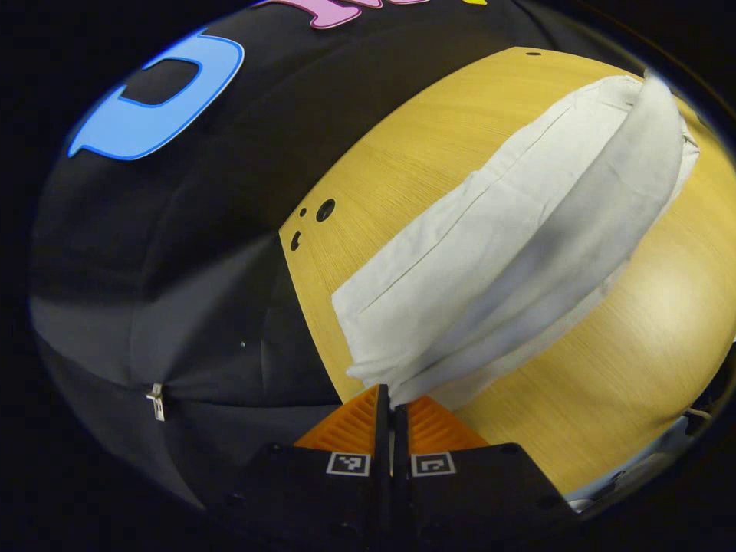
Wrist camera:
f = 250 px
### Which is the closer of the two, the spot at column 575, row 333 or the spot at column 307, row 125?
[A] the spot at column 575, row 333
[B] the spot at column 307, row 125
A

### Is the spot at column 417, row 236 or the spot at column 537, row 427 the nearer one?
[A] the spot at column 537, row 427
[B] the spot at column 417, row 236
A

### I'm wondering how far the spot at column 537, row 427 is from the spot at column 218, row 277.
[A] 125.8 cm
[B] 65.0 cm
B

